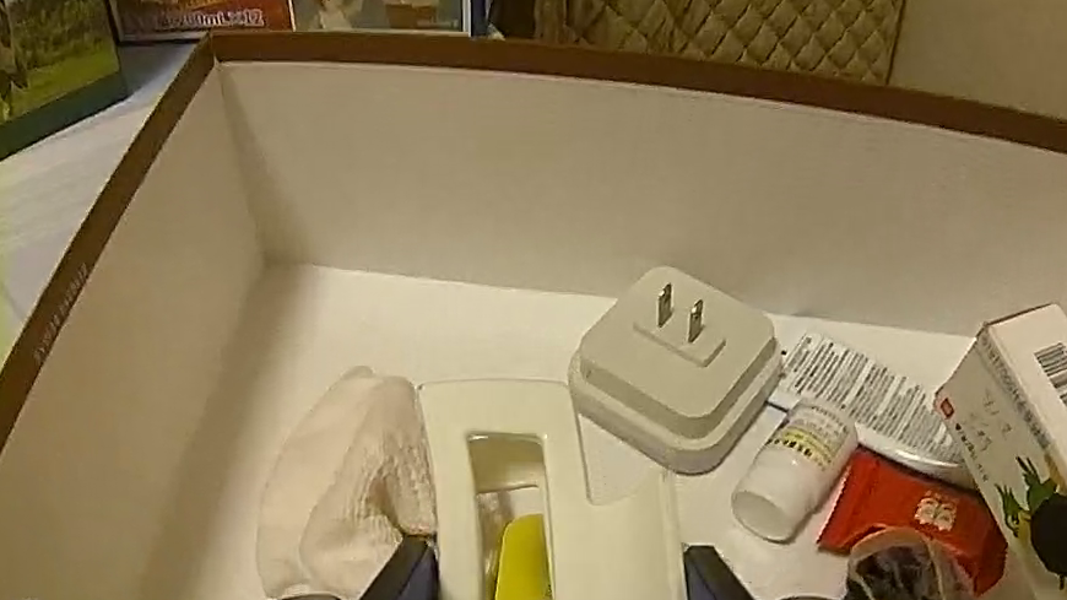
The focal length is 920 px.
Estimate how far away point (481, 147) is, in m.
0.32
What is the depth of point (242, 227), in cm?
34.0
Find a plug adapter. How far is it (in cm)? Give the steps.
Position in the image: (678, 366)
Edge pixels: (600, 319), (755, 415)
Apparent size = √((755 - 600)² + (415 - 319)²) = 182 px
Actual size ≈ 6.5 cm
Depth = focal length × actual size / apparent size = 920 × 6.5 / 182 = 32.9 cm
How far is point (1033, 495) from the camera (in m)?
0.20
